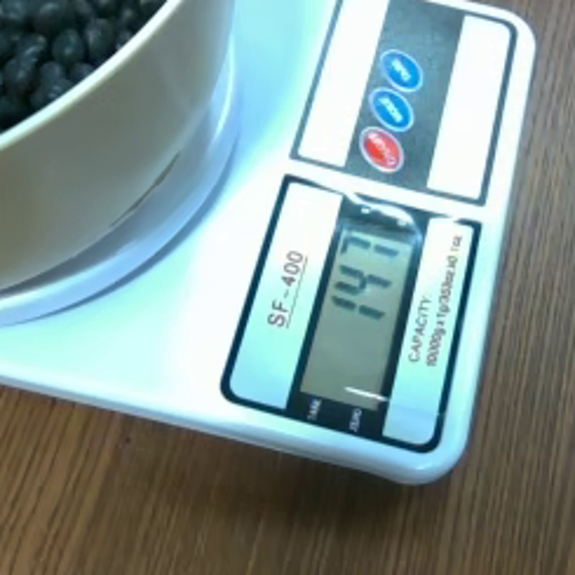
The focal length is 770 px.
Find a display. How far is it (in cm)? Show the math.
Pixel: (376, 252)
Endpoints: (323, 304), (396, 322)
Apparent size = sqrt((396 - 323)^2 + (322 - 304)^2) = 75 px
Actual size ≈ 2.0 cm
Depth = focal length * actual size / apparent size = 770 * 2.0 / 75 = 20.5 cm
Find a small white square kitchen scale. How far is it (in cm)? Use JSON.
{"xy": [268, 320], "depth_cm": 19.8}
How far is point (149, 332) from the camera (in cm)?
19.8
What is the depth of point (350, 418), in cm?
19.0
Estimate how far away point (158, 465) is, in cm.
21.0
